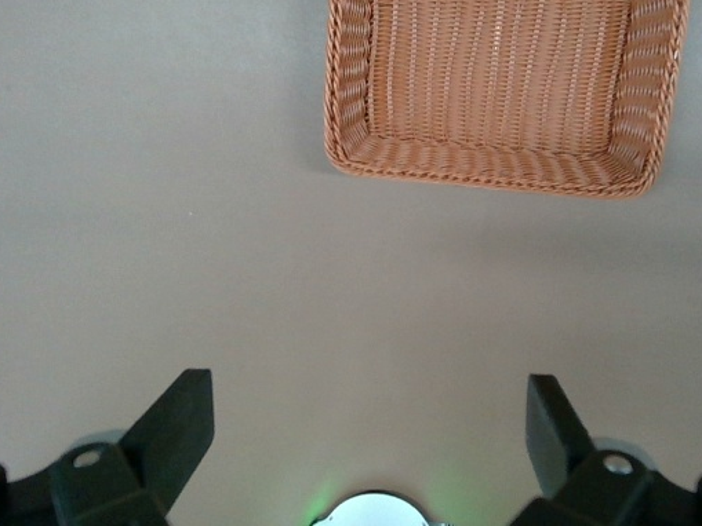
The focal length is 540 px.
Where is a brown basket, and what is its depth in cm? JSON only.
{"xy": [499, 58], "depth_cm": 58.1}
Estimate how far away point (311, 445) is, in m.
0.703
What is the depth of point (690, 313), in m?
0.647
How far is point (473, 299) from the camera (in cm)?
65.0
